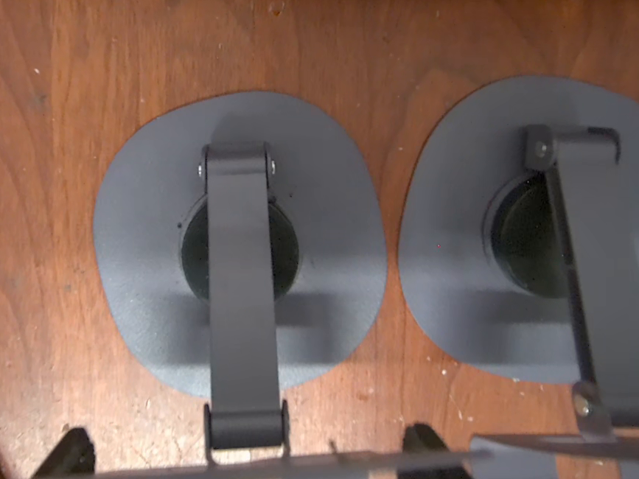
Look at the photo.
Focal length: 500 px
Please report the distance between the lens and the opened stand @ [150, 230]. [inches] 5.6 in.
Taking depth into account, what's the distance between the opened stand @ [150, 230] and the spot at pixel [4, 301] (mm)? It comes to 48 mm.
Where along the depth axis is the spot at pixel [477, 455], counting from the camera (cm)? About 14.1 cm from the camera.
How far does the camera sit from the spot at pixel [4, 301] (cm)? Depth: 13.9 cm.
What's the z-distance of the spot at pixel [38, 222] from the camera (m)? About 0.137 m from the camera.
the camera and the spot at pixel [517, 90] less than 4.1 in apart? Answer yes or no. no
